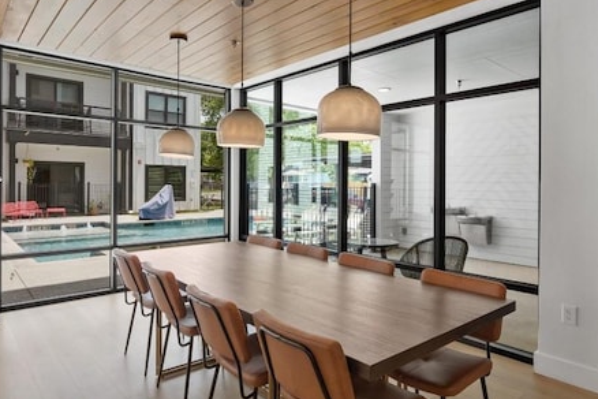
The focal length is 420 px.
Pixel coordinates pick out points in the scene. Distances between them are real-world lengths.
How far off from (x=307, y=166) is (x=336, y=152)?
56 centimetres

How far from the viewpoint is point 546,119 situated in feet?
9.96

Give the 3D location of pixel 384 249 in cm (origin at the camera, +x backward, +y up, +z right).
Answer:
(-435, -51, 87)

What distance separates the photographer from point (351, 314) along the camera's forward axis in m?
1.99

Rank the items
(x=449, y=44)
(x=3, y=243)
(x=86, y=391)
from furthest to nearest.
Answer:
(x=3, y=243)
(x=449, y=44)
(x=86, y=391)

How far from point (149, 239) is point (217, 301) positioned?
383 centimetres

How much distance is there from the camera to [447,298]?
2.26 m

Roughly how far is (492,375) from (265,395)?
1.65 metres

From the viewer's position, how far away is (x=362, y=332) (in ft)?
5.76

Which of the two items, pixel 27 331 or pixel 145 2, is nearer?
pixel 145 2

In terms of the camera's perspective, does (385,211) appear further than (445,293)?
Yes

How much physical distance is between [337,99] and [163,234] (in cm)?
415

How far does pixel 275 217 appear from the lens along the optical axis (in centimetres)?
576

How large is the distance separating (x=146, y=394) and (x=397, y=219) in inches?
105

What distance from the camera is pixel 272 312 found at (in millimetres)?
2032

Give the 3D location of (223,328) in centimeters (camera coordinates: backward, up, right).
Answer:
(-201, -61, -36)

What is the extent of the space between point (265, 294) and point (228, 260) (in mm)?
1052

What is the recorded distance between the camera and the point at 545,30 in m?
3.01

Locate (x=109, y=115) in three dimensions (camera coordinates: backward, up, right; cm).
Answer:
(-504, 103, -231)

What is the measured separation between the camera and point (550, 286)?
306cm

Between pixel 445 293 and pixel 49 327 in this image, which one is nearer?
pixel 445 293

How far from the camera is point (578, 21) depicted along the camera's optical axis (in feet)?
9.38

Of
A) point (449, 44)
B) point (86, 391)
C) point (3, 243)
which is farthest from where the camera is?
point (3, 243)
